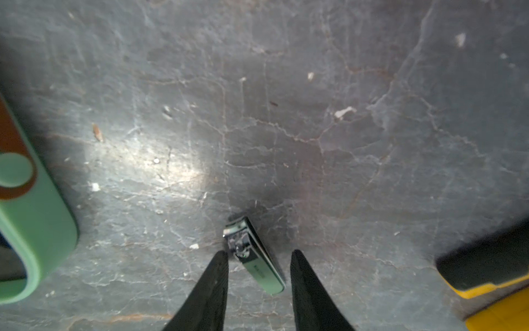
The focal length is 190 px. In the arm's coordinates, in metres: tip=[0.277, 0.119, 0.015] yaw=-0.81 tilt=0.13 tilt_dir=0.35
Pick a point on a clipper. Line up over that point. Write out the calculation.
Clipper: at (255, 259)
Spot straight below the gripper: (261, 265)
Gap right in the picture ≈ -0.003 m
Gap up in the picture ≈ 0.004 m
Picture right, in the arm's axes = (cos(yaw), sin(yaw)) = (cos(-0.81), sin(-0.81)) = (0.689, -0.724)
Picture up, in the arm's axes = (-sin(yaw), cos(yaw)) = (0.724, 0.689)
Move = gap right · picture right + gap up · picture up = -0.003 · (0.689, -0.724) + 0.004 · (0.724, 0.689) = (0.001, 0.005) m
Goal = tip + move = (0.277, 0.119) + (0.001, 0.005) = (0.278, 0.124) m
Distance to move = √(0.001² + 0.005²) = 0.005 m
Lined up already (within 0.02 m)? 0.005 < 0.02, so yes
